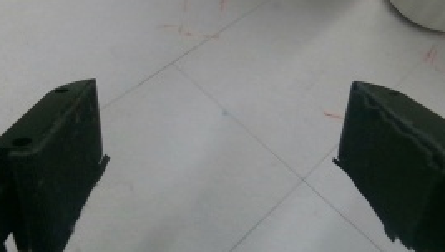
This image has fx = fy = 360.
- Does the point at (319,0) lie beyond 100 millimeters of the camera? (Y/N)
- Y
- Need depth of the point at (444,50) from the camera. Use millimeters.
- I'd say 223 millimeters.
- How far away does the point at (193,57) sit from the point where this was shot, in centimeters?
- Around 20.1 centimeters.
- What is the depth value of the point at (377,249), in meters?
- Roughly 0.155 meters.
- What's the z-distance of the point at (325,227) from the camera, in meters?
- About 0.157 meters from the camera.
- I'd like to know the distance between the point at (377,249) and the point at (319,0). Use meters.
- About 0.156 meters apart.
